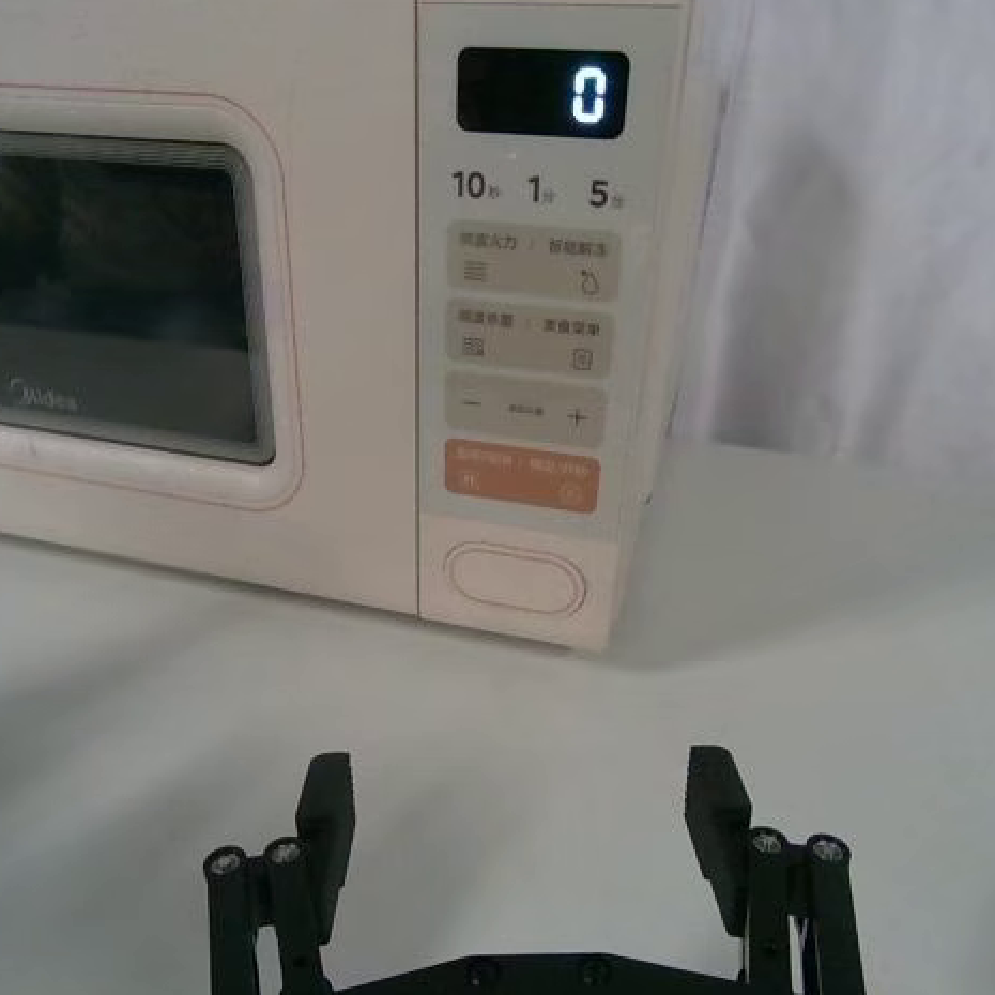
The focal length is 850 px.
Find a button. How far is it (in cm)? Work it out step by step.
Position in the image: (508, 576)
Edges: (447, 567), (584, 590)
Size in the image = √((584 − 447)² + (590 − 567)²) = 139 px
Real size ≈ 5.6 cm
Distance = focal length × real size ÷ size in the image = 850 × 5.6 ÷ 139 = 34.2 cm
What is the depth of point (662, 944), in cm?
24.9
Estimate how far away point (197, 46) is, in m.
0.278
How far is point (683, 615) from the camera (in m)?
0.393
